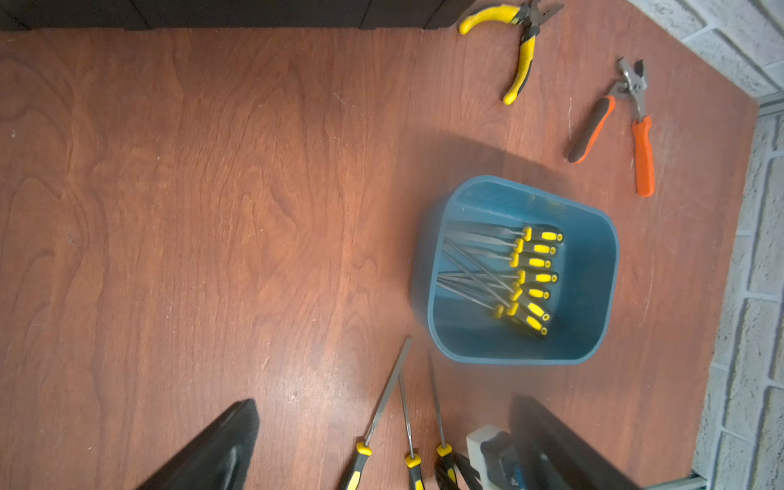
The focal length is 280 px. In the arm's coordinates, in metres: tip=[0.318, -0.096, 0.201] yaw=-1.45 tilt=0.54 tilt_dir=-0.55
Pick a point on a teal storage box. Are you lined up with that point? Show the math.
Teal storage box: at (477, 339)
Spot straight below the gripper: (318, 296)
Offset right in the picture ~ 0.165 m
Offset up in the picture ~ -0.050 m
Picture right, in the arm's axes = (cos(yaw), sin(yaw)) = (cos(-1.45), sin(-1.45)) = (0.121, -0.993)
Picture up, in the arm's axes = (-sin(yaw), cos(yaw)) = (0.993, 0.121)
Move = offset right * picture right + offset up * picture up = 0.165 * (0.121, -0.993) + (-0.050) * (0.993, 0.121) = (-0.030, -0.170) m
Goal = tip + move = (0.318, -0.096) + (-0.030, -0.170) = (0.288, -0.266) m
Distance to move = sqrt((-0.030)**2 + (-0.170)**2) = 0.173 m
Lined up (within 0.02 m)? 0.173 >= 0.02, so no
